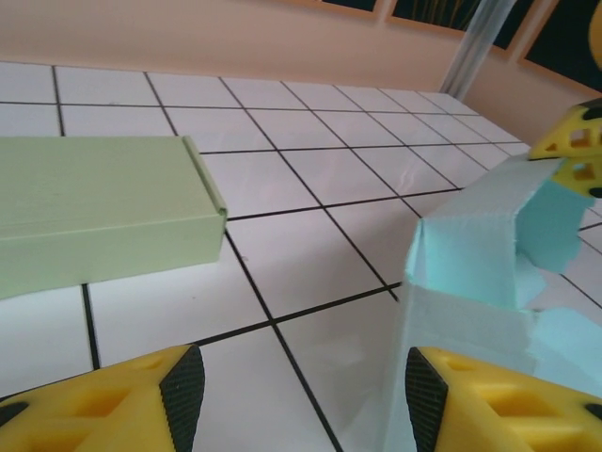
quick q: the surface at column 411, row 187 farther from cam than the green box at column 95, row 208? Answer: yes
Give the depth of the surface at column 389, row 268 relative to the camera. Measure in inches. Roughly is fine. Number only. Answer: 12
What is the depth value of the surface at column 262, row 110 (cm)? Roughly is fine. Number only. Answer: 48
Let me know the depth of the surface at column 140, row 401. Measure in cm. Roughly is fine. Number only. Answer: 6
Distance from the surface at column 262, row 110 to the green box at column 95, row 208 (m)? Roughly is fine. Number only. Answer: 0.30
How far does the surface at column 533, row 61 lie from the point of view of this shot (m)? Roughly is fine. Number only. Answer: 0.68
